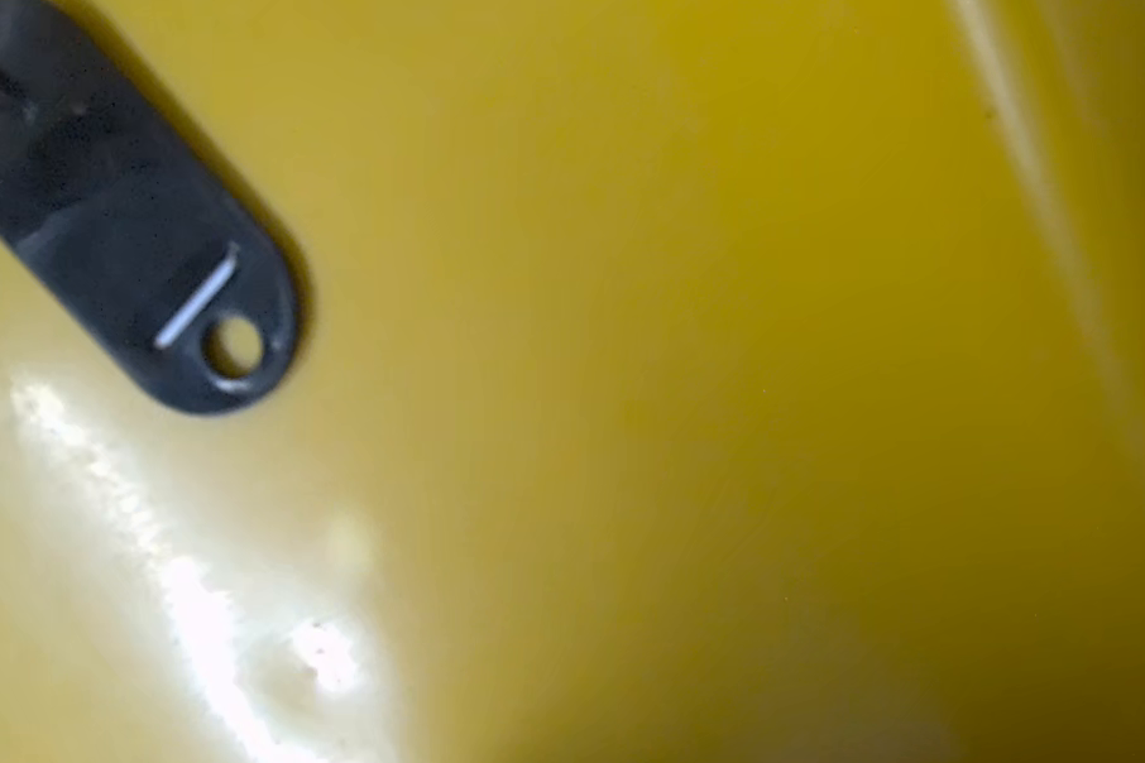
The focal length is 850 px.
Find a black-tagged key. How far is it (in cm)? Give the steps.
Pixel: (58, 152)
Edges: (35, 273), (181, 137)
Apparent size = √((181 − 35)² + (273 − 137)²) = 200 px
Physical size ≈ 2.2 cm
Distance = focal length × physical size ÷ apparent size = 850 × 2.2 ÷ 200 = 9.4 cm
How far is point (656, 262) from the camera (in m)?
0.095
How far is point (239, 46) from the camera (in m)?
0.093
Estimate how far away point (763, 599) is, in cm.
10.2
